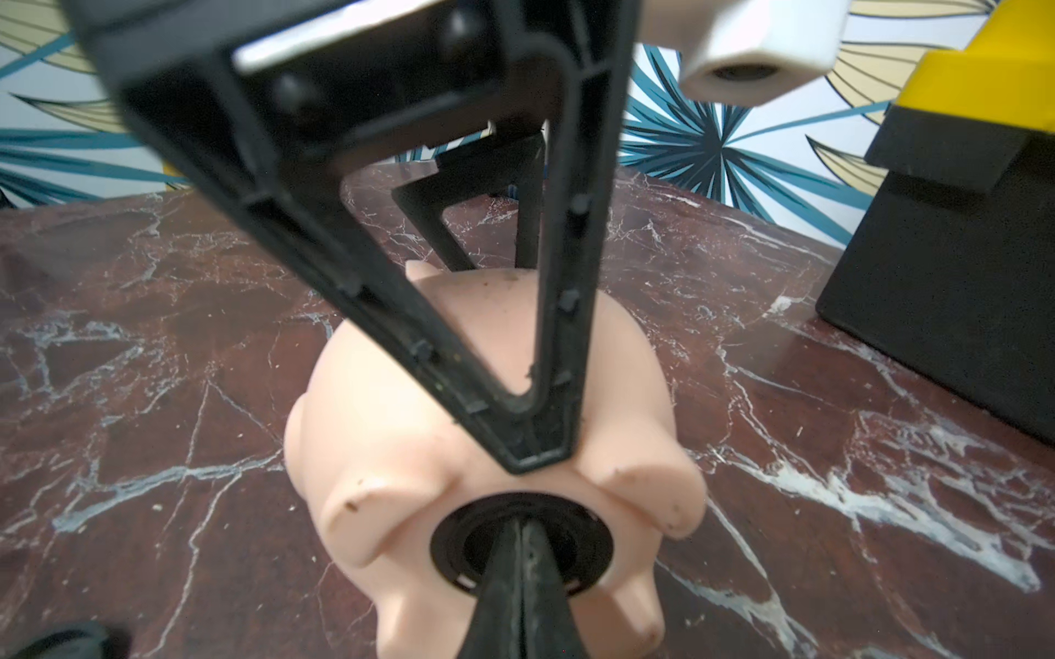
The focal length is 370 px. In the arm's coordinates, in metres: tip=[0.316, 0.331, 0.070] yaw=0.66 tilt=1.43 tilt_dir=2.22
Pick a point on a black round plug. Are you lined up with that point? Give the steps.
Black round plug: at (450, 551)
Spot straight below the gripper: (520, 535)
Gap right in the picture ≈ -0.017 m
Gap up in the picture ≈ -0.007 m
Picture right, in the arm's axes = (cos(yaw), sin(yaw)) = (cos(0.66), sin(0.66)) = (0.790, 0.613)
Picture up, in the arm's axes = (-sin(yaw), cos(yaw)) = (-0.613, 0.790)
Move = gap right × picture right + gap up × picture up = -0.017 × (0.790, 0.613) + (-0.007) × (-0.613, 0.790) = (-0.009, -0.016) m
Target = tip + move = (0.316, 0.331) + (-0.009, -0.016) = (0.307, 0.315) m
Distance to move = √((-0.009)² + (-0.016)²) = 0.018 m
Lined up (within 0.02 m)? 0.018 < 0.02, so yes
